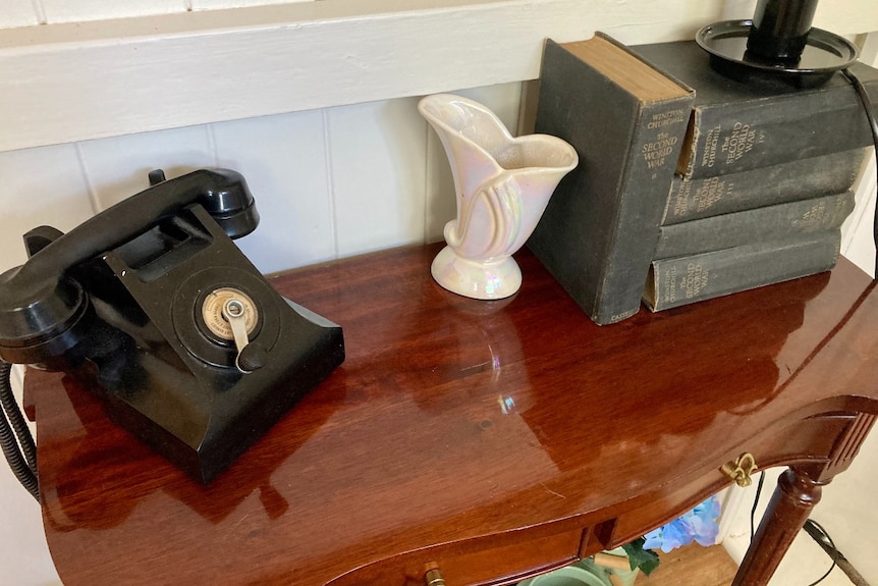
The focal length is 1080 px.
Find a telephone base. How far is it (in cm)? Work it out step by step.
Location: (216, 405)
Edge pixels: (122, 427), (342, 356)
Size in the image = √((342 − 122)² + (427 − 356)²) = 231 px
True size ≈ 16.9 cm
Depth = focal length × true size ÷ size in the image = 1080 × 16.9 ÷ 231 = 79.0 cm
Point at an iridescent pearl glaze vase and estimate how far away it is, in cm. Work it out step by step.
Location: (491, 194)
Edge pixels: (489, 298), (491, 112)
Size in the image = √((491 − 489)² + (298 − 112)²) = 186 px
True size ≈ 15.7 cm
Depth = focal length × true size ÷ size in the image = 1080 × 15.7 ÷ 186 = 91.2 cm
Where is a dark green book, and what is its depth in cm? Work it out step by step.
Location: (607, 170)
Edge pixels: (601, 323), (611, 40)
Size in the image = √((611 − 601)² + (323 − 40)²) = 283 px
True size ≈ 23.3 cm
Depth = focal length × true size ÷ size in the image = 1080 × 23.3 ÷ 283 = 88.9 cm
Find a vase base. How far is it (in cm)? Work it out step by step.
Location: (476, 275)
Edge pixels: (430, 268), (520, 282)
Size in the image = √((520 − 430)² + (282 − 268)²) = 91 px
True size ≈ 8.1 cm
Depth = focal length × true size ÷ size in the image = 1080 × 8.1 ÷ 91 = 96.1 cm
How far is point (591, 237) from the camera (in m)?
0.910
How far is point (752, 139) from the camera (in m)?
0.875
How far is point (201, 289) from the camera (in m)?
0.806
